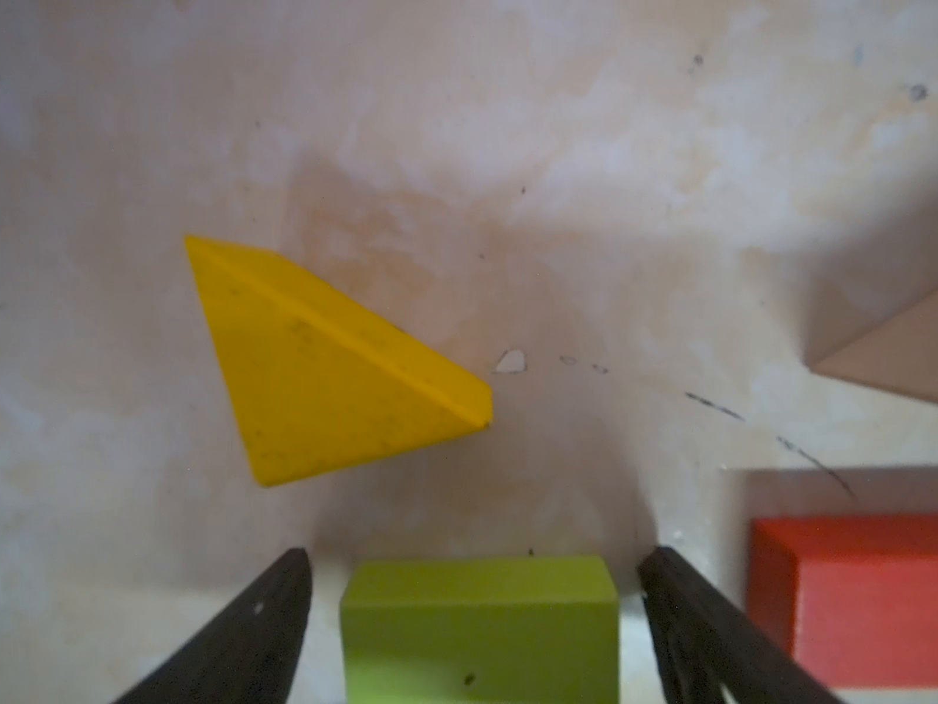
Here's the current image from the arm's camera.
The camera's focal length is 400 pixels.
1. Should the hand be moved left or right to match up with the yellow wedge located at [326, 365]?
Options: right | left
left
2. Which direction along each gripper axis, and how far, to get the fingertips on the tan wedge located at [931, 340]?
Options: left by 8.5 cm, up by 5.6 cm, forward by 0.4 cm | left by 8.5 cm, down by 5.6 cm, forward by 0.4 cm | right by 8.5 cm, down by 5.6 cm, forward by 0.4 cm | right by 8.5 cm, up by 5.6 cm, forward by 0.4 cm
right by 8.5 cm, up by 5.6 cm, forward by 0.4 cm
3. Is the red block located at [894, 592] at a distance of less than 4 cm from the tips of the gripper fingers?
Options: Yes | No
No
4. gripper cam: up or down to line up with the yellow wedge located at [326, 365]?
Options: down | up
up
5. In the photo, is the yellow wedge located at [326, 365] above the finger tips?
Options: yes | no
yes
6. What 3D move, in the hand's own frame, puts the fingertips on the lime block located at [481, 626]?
Right by 0.1 cm, down by 0.0 cm, back by 1.2 cm
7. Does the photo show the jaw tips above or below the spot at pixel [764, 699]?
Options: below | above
above
